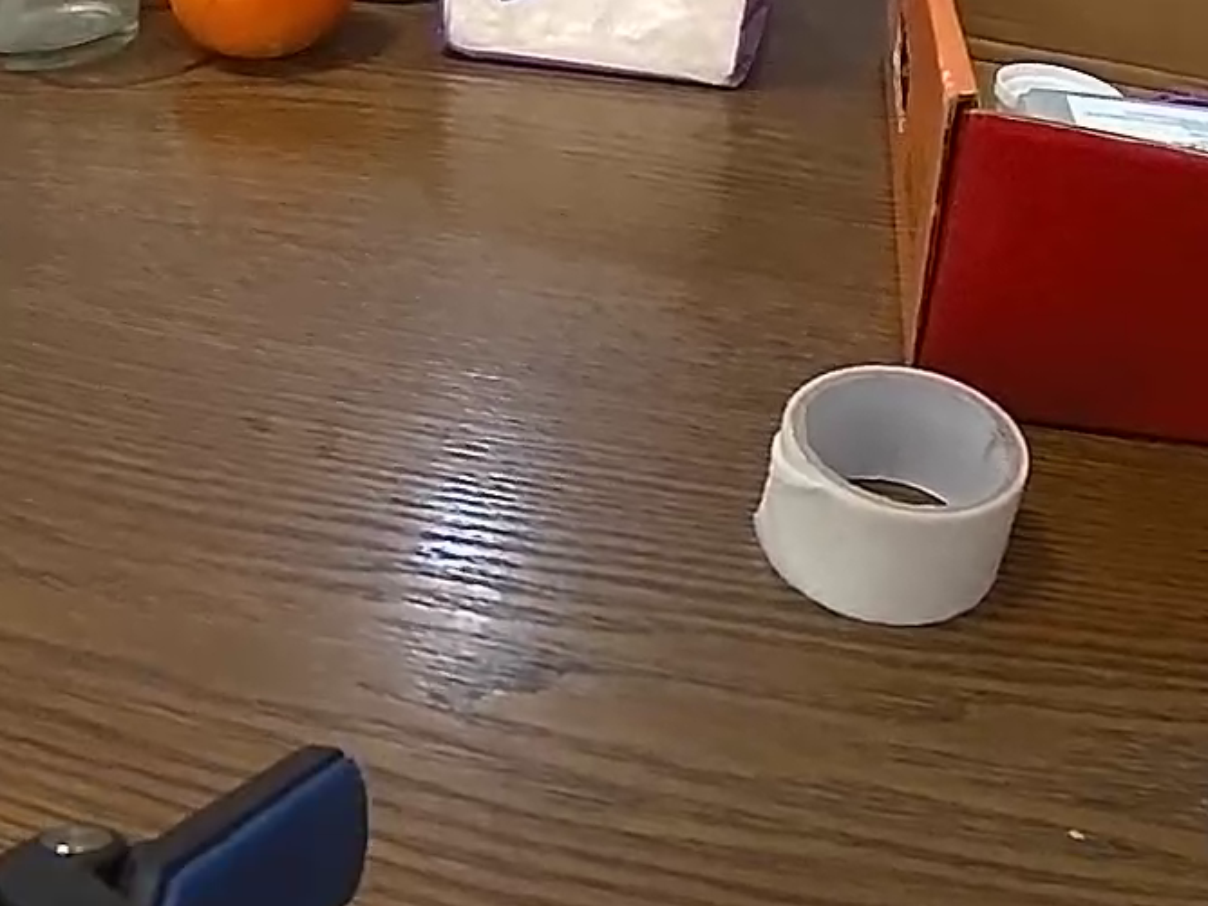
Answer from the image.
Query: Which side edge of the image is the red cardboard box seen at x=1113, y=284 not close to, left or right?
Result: left
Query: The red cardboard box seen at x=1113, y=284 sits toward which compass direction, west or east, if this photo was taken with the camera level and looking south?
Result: west
